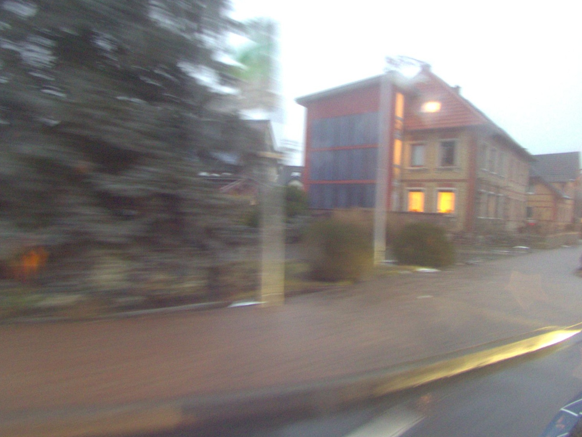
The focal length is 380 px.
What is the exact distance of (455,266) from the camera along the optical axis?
11.1m

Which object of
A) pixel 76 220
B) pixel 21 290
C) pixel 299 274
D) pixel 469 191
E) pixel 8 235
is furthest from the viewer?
pixel 469 191

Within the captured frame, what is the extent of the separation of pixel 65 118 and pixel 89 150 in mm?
1949

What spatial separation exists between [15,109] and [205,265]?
4171mm

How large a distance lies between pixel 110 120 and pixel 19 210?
200cm

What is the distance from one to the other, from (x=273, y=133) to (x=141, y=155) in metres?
2.99

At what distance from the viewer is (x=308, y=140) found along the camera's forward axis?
27770 millimetres

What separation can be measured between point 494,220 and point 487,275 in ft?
65.5

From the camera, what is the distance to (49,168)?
227 inches

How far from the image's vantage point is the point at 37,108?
18.5ft

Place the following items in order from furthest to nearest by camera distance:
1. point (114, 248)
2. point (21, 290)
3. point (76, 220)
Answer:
1. point (114, 248)
2. point (76, 220)
3. point (21, 290)

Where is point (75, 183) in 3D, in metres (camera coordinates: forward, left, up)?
(6.30, 3.67, 0.58)

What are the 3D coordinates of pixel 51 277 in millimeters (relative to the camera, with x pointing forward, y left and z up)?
(6274, 4076, -968)

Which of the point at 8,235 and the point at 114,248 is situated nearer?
the point at 8,235

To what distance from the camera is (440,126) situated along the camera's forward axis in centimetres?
2492

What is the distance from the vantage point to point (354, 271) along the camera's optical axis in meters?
8.14

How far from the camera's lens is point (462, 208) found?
80.5 ft

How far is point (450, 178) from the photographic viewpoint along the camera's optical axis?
24.9 m

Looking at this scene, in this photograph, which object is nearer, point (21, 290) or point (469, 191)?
point (21, 290)

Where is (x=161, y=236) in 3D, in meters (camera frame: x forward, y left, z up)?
(7.59, 2.62, -0.34)

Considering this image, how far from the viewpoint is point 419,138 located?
2597 centimetres

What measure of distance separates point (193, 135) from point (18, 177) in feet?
10.6

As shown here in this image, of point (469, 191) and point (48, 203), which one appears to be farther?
point (469, 191)
